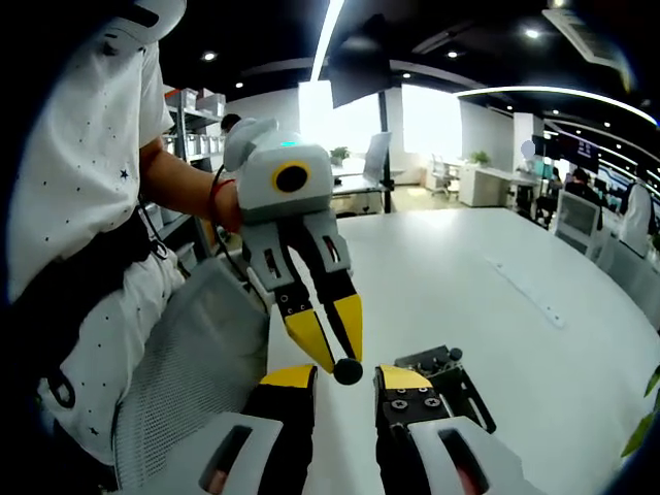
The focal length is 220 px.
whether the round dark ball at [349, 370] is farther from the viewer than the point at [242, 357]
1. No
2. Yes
1. No
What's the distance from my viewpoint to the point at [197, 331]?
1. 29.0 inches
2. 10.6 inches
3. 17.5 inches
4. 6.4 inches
2. 10.6 inches
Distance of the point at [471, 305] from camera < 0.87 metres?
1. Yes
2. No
1. Yes
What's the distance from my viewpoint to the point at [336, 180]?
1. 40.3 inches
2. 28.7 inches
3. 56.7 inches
1. 40.3 inches
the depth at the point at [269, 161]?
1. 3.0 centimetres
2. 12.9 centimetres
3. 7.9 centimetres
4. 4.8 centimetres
2. 12.9 centimetres
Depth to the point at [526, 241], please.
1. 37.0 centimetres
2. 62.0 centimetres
2. 62.0 centimetres
